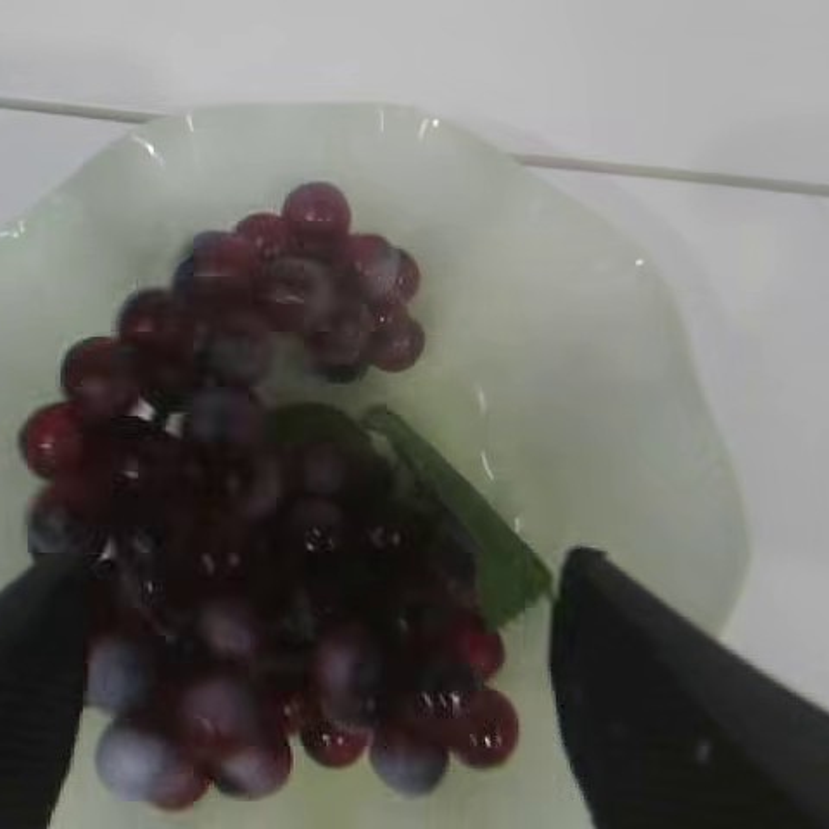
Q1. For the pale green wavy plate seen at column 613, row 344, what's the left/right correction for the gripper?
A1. Right by 9.9 cm

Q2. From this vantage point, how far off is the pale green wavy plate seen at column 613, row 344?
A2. ~28.2 cm

